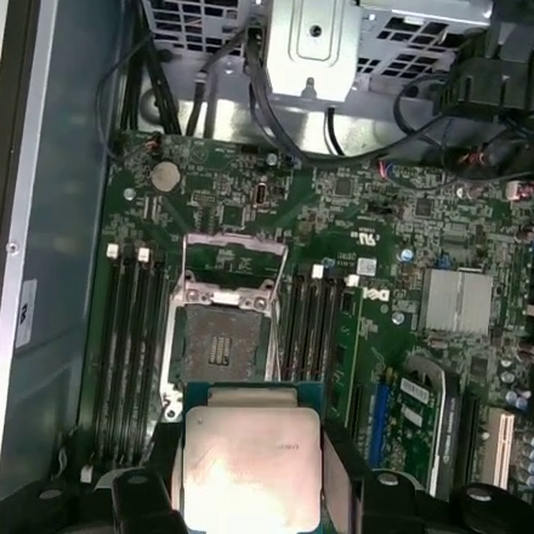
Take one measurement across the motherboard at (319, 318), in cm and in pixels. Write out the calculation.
Real span ~ 30.0 cm
Edges: (94, 296), (523, 338)
Span in the image = sqrt((523 - 94)**2 + (338 - 296)**2) = 431 px
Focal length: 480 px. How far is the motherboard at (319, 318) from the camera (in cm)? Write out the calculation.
Distance = focal length * real span / span in the image = 480 * 30.0 / 431 = 33.4 cm
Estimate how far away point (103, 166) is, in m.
0.326
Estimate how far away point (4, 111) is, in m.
0.180
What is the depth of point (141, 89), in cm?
34.9
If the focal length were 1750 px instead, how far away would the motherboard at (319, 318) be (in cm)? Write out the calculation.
Distance = focal length * real span / span in the image = 1750 * 30.0 / 431 = 121.8 cm
